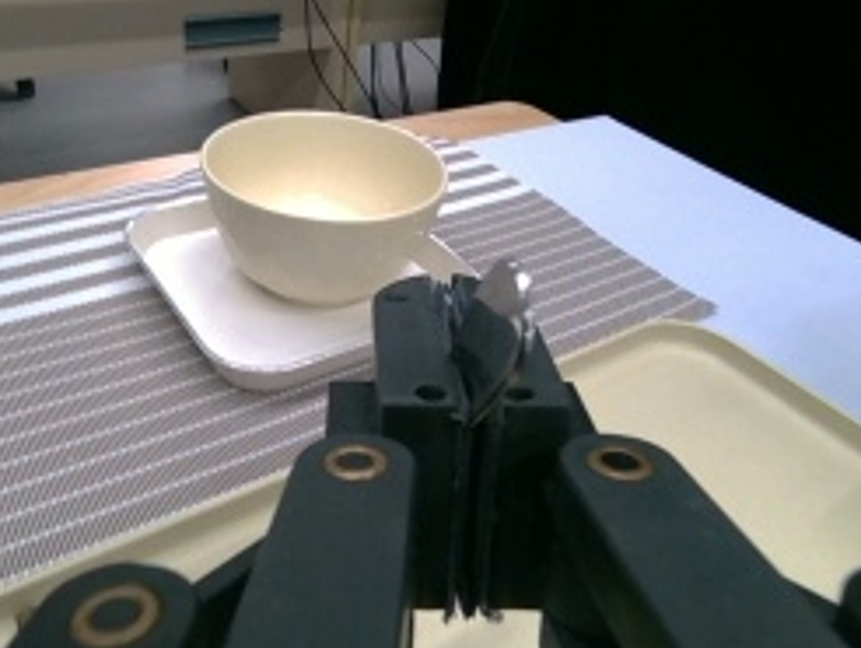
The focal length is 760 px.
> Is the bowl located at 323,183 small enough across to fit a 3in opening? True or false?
False
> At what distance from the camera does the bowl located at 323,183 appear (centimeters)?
Approximately 42.4cm.
